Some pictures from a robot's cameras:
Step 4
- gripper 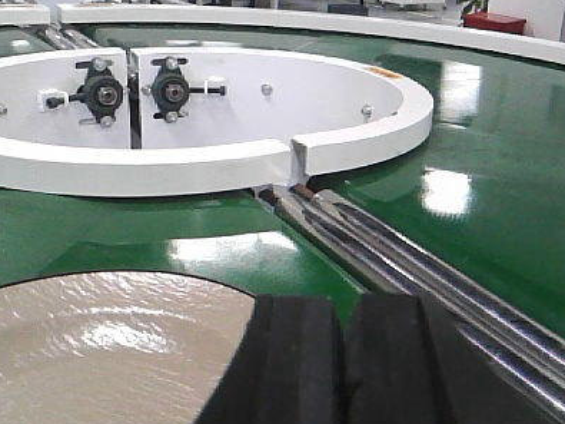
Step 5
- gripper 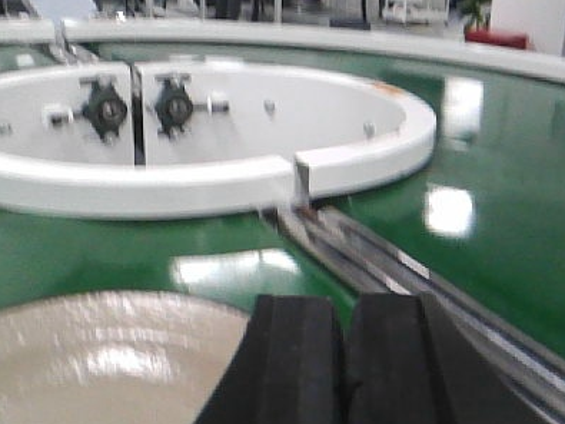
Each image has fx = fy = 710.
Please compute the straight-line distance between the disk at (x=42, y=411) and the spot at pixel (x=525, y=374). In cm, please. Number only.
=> 27.7
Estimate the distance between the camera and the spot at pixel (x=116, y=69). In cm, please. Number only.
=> 107.7
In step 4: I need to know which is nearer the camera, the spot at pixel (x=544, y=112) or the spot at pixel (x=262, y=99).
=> spot at pixel (x=544, y=112)
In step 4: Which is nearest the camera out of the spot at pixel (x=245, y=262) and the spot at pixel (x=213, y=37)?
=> spot at pixel (x=245, y=262)
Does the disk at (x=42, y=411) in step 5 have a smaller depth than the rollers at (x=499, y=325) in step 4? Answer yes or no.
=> yes
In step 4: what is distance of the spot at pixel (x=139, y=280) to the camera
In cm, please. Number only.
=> 42.1
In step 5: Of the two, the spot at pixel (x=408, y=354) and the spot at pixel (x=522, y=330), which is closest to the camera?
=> spot at pixel (x=408, y=354)
